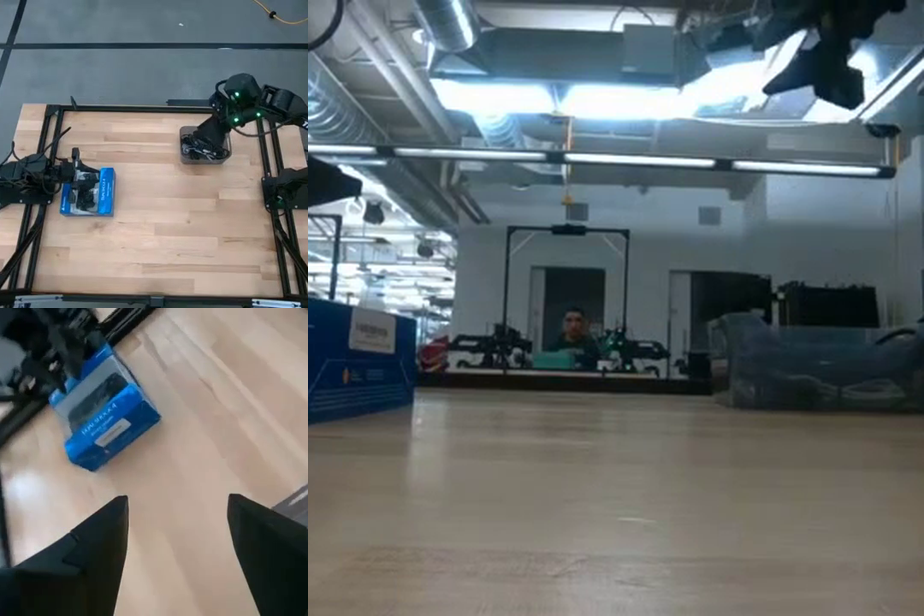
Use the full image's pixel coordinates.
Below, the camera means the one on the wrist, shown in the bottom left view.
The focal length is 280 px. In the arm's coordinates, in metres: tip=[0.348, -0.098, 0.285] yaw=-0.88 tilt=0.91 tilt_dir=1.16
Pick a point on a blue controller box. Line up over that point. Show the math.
Blue controller box: at (104, 405)
Spot straight below the gripper: (284, 561)
Error right in the picture ≈ -0.240 m
Error up in the picture ≈ 0.263 m
Picture right, in the arm's axes = (cos(yaw), sin(yaw)) = (cos(-0.88), sin(-0.88)) = (0.637, -0.771)
Picture up, in the arm's axes = (-sin(yaw), cos(yaw)) = (0.771, 0.637)
Move = error right * picture right + error up * picture up = -0.240 * (0.637, -0.771) + 0.263 * (0.771, 0.637) = (0.050, 0.353) m
New position = tip + move = (0.348, -0.098) + (0.050, 0.353) = (0.398, 0.255) m
Distance to move = sqrt(0.050^2 + 0.353^2) = 0.357 m
Already lined up (within 0.02 m)? 0.357 >= 0.02, so no
